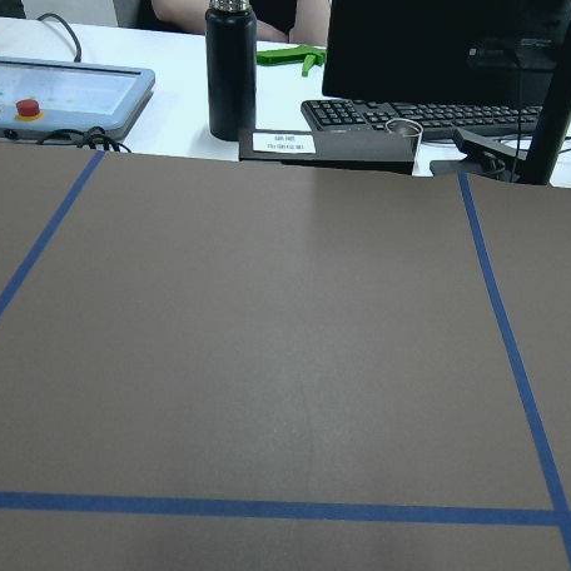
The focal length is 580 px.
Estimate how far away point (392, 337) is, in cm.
45.4
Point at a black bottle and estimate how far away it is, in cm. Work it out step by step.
Position in the image: (228, 16)
Opposite edges: (207, 56), (254, 56)
Size in pixels = 254 - 207 = 47 px
Real size ≈ 6.4 cm
Distance = focal length × real size / size in pixels = 580 × 6.4 / 47 = 79.0 cm
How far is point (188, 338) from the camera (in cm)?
43.2
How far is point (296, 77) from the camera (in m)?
1.08
